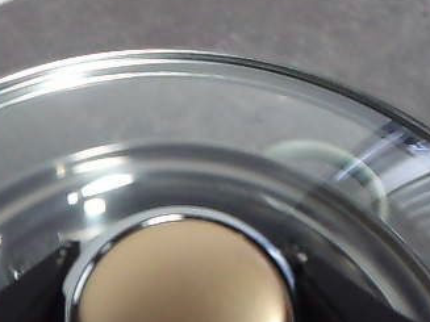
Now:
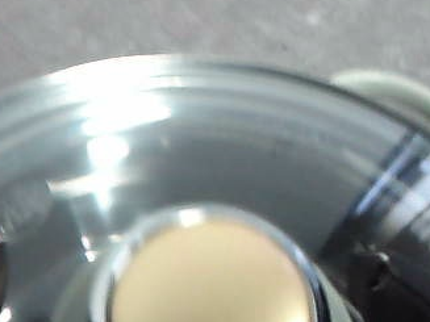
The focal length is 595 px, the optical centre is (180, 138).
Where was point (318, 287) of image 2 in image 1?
moved
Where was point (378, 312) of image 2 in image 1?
on the gripper
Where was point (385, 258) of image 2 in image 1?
on the gripper
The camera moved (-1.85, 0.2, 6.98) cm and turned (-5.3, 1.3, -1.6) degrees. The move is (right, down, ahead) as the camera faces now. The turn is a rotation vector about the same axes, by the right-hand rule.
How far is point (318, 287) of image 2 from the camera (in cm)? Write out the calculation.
Match in image 1: it moved, so can't triangulate
Depth ≈ 12.2 cm
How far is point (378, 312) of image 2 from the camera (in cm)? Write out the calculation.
Match in image 1: it moves with the camera, so can't triangulate
Depth ≈ 11.8 cm
